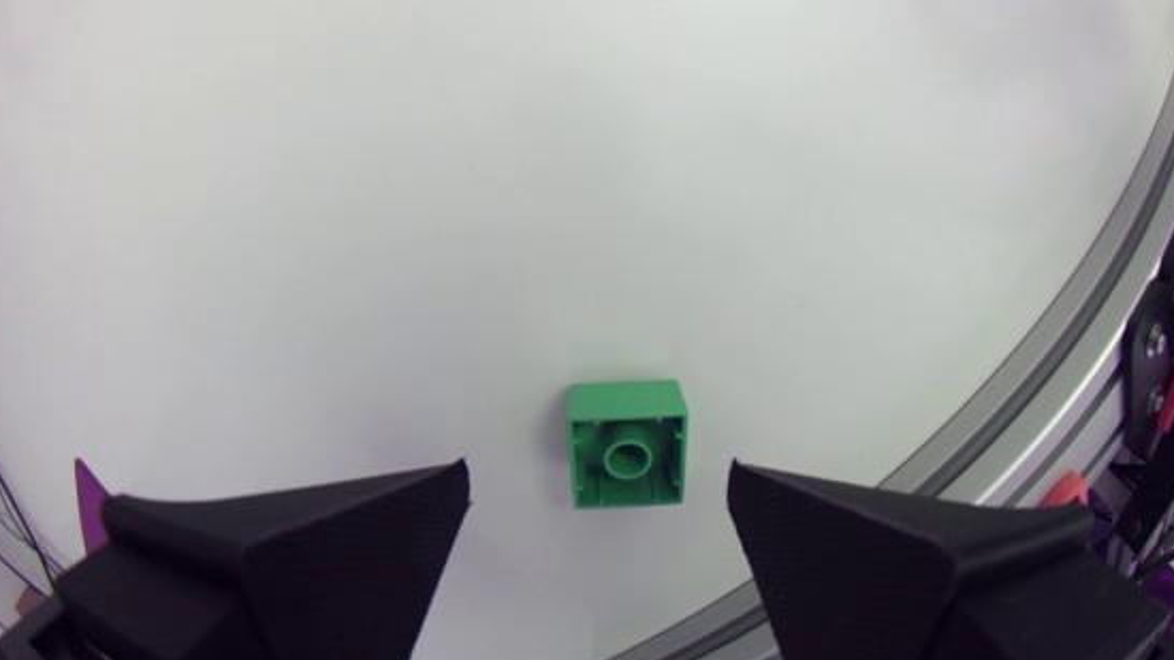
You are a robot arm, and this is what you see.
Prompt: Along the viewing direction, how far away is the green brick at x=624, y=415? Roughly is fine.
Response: Approximately 5 in.

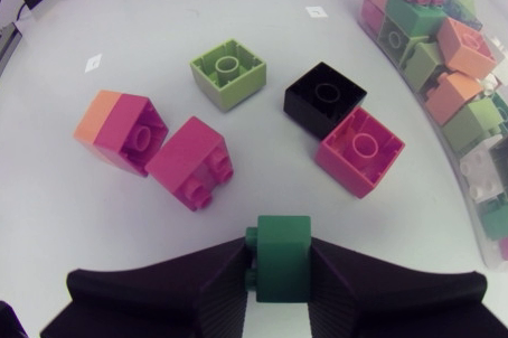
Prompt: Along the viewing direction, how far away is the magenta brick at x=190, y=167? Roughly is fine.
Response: Approximately 4 in.

